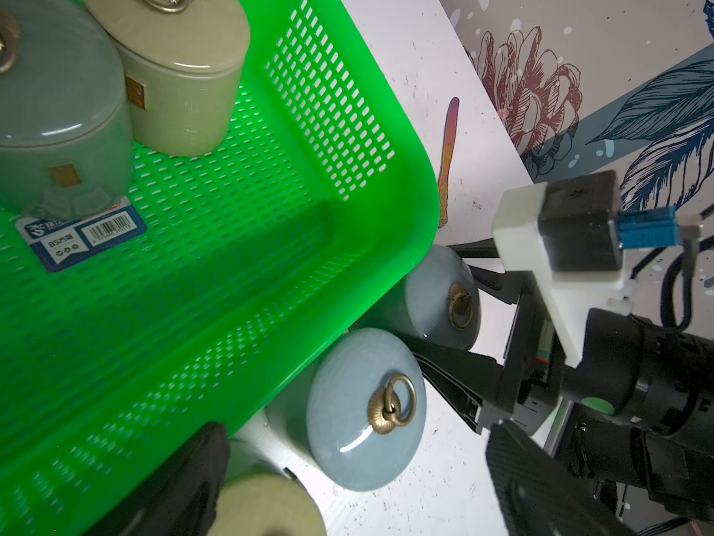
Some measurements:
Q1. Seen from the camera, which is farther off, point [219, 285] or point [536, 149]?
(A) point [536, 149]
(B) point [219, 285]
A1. (A)

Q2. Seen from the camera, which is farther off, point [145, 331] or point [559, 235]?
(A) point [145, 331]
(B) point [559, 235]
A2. (A)

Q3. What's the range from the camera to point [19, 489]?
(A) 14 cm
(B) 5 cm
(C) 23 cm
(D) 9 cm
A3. (A)

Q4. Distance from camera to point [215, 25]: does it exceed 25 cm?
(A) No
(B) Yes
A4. (A)

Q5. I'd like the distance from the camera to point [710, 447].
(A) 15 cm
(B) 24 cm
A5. (A)

